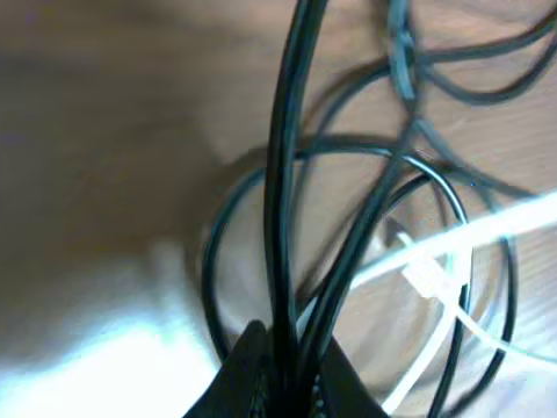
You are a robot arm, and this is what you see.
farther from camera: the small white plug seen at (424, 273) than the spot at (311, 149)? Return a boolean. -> true
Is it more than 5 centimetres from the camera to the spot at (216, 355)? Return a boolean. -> true
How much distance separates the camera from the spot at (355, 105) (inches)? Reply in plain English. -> From where the picture was taken, the spot at (355, 105) is about 5.9 inches away.
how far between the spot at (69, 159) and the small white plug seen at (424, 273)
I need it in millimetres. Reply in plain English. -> A straight line from the spot at (69, 159) to the small white plug seen at (424, 273) would be 151 millimetres long.
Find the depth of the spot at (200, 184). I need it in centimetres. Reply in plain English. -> From where the picture was taken, the spot at (200, 184) is about 12.6 centimetres away.
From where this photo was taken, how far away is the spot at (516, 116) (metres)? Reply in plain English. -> In this image, the depth of the spot at (516, 116) is roughly 0.198 metres.
